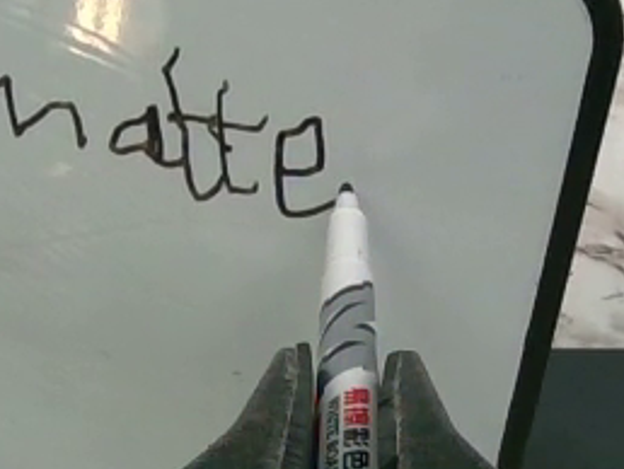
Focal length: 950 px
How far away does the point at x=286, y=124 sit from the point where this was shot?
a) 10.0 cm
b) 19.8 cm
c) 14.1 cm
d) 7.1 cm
b
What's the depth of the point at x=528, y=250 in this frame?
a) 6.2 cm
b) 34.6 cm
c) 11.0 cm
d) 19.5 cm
d
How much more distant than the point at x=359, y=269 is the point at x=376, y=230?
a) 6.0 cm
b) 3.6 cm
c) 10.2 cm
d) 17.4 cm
b
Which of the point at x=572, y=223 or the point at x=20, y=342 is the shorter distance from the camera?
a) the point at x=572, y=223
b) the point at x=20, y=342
a
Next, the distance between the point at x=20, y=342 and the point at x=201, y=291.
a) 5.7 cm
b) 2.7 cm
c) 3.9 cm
a
